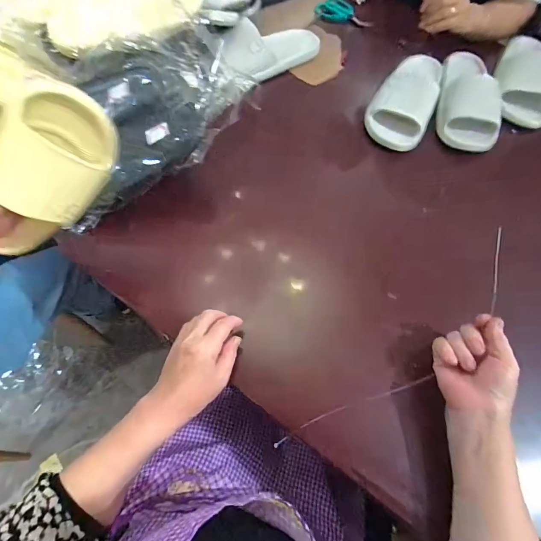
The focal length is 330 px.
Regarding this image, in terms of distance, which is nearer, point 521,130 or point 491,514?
point 491,514

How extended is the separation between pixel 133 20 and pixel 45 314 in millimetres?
653

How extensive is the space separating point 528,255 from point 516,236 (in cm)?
3.6

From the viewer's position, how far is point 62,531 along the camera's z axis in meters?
0.283

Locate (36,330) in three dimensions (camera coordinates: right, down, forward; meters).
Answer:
(-0.561, 0.145, 0.792)

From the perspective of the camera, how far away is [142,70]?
499mm

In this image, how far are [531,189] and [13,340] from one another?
3.642ft

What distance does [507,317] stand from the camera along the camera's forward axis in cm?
55.2

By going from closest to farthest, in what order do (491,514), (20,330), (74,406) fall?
(491,514) < (20,330) < (74,406)

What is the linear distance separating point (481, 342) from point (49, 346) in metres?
1.290

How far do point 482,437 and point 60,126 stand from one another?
533 mm

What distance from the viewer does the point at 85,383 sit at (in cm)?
116.5

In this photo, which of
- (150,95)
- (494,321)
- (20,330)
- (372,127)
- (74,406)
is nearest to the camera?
(494,321)

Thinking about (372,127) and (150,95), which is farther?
(372,127)

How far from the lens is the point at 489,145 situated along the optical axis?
2.029 feet

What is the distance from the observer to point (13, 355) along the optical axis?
2.519ft

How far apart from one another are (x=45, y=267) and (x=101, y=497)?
639mm

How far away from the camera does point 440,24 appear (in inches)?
25.74

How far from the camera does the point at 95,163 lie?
1.210 ft

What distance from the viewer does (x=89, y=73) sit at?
1.782ft

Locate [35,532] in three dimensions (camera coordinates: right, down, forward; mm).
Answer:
(-199, 221, 279)

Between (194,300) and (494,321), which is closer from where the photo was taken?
(494,321)

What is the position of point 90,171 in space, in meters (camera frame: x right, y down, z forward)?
(-0.201, -0.111, 0.369)
